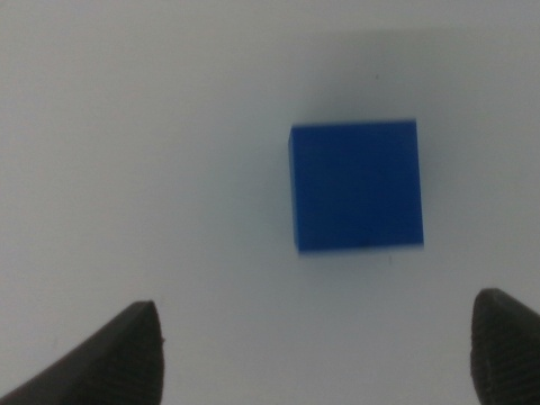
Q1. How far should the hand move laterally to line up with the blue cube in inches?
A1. 0.6 in to the right

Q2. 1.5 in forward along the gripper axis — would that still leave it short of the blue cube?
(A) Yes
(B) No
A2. A

